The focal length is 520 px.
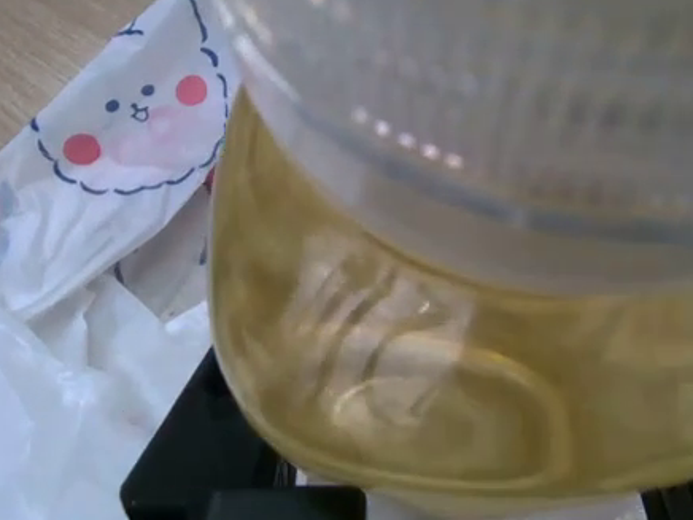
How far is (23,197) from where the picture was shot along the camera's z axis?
6.72 inches

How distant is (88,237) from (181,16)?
0.261 feet

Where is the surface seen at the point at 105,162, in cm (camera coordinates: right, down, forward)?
(-7.9, -3.2, 18.3)

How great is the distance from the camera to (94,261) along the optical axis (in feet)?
0.56

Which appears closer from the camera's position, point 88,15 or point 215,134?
point 215,134

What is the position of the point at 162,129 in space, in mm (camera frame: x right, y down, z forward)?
(-62, -44, 186)

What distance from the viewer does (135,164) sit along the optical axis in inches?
7.27

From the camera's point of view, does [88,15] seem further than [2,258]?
Yes

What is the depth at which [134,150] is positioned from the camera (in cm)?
18.5

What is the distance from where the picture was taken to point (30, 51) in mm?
259

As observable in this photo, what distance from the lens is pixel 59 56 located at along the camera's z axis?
255 mm

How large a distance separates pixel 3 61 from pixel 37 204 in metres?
0.13

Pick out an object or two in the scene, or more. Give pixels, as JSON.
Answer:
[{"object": "bottle", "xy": [499, 345]}]

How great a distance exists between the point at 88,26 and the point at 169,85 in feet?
0.36

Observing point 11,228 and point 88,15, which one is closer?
point 11,228

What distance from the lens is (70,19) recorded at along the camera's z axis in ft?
0.87

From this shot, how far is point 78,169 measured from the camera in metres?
0.18

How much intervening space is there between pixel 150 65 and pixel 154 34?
1.0 centimetres
